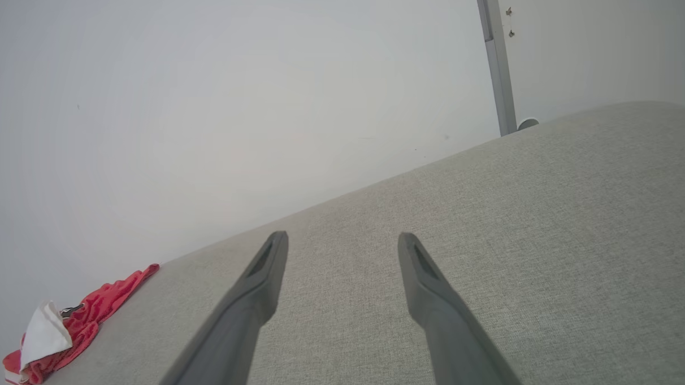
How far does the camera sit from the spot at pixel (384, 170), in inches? 23.9
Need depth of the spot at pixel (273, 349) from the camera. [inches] 9.7
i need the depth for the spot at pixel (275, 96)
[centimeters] 53.1
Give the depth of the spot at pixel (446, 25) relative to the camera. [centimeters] 46.8
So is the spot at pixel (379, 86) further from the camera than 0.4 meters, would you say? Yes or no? Yes
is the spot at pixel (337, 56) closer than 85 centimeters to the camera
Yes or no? Yes
